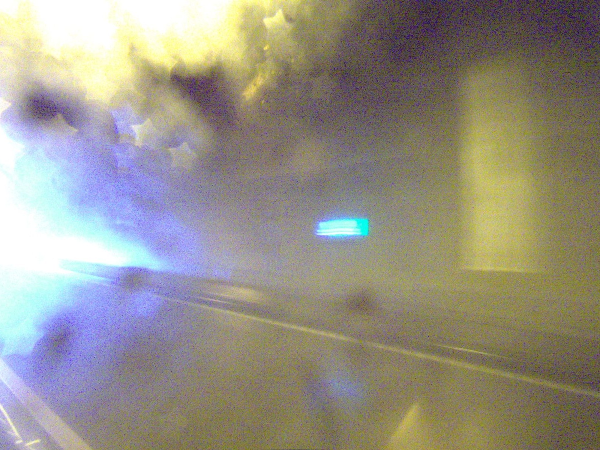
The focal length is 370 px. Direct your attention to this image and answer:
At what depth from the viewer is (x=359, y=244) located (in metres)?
6.97

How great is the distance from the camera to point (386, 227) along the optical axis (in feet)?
21.8

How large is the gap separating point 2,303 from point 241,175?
5782mm

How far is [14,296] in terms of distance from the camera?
8.79 meters

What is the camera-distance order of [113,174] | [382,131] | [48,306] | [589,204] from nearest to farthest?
[589,204], [382,131], [48,306], [113,174]

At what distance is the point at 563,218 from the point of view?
497cm

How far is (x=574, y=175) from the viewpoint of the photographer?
491 cm

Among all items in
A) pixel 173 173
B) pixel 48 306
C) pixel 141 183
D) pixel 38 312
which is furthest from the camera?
pixel 141 183

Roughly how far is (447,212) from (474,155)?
0.93 meters

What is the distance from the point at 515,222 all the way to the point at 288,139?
463 cm

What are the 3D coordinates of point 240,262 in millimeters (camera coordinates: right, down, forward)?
(-1462, 888, 9164)

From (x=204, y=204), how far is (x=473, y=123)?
23.6ft

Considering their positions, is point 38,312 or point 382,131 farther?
point 38,312

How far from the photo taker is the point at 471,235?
5697 millimetres

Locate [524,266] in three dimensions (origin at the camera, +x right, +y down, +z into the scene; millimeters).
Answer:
(3110, 556, 5203)

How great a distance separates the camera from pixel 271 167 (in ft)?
27.8

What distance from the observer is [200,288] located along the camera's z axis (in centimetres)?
1010

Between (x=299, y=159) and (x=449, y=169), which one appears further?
(x=299, y=159)

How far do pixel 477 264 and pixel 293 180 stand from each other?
402cm

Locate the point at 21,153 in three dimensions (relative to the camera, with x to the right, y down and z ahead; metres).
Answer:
(-12.17, -3.06, 16.32)

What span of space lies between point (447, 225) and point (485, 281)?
38.9 inches

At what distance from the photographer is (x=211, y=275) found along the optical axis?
9.88 m

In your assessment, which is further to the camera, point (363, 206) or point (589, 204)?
point (363, 206)
